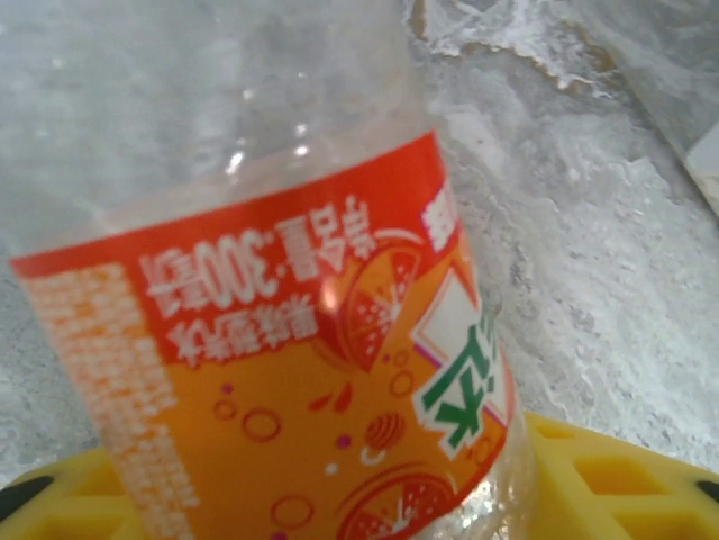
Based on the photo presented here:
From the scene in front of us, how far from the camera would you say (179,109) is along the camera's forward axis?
0.298 feet

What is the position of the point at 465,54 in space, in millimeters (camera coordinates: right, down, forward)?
(22, -48, 97)

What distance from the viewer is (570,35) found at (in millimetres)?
99

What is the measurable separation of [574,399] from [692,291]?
0.04 m

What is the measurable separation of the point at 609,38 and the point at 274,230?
9.7cm

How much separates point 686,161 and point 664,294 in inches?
1.29

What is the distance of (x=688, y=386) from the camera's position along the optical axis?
11.3cm

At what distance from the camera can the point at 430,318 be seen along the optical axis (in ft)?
0.19

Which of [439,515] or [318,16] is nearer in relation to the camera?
[439,515]

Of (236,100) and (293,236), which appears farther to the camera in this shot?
(236,100)

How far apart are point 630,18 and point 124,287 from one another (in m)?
0.12

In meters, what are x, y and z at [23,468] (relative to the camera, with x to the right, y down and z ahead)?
(-0.074, 0.043, 0.095)

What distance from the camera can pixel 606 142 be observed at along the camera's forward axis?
0.10m

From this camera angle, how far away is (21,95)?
0.09 m

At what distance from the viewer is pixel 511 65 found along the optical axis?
0.10m

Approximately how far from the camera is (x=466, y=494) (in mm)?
59

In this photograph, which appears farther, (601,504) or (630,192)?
(630,192)
